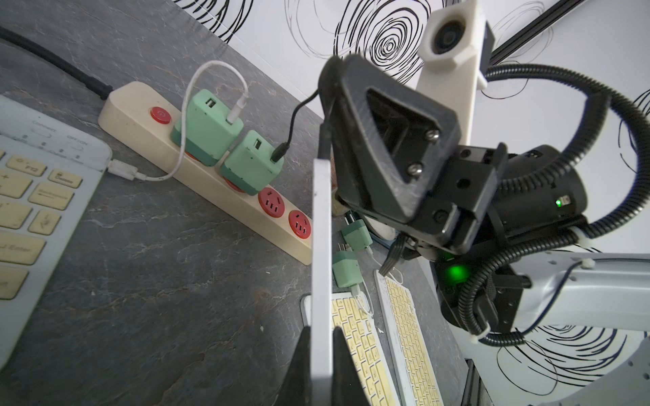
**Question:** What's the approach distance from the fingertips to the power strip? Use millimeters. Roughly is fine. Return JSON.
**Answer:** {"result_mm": 128}

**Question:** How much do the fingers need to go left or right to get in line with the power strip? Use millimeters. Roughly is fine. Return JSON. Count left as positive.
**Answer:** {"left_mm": 146}

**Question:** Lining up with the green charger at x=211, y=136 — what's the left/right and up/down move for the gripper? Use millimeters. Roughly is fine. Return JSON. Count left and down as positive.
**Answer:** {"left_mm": 92, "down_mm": -51}

